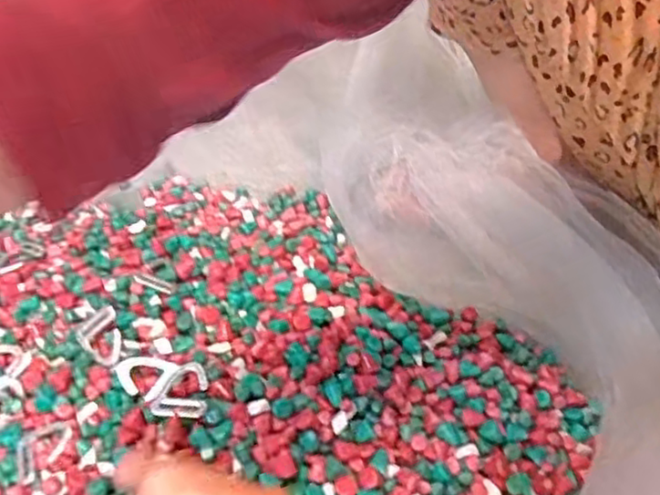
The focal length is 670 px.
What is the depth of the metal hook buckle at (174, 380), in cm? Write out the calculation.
Edges: (146, 401), (204, 401)
Actual size ≈ 4.0 cm
Size in the image = 204 − 146 = 58 px
Depth = focal length × actual size ÷ size in the image = 670 × 4.0 ÷ 58 = 46.2 cm
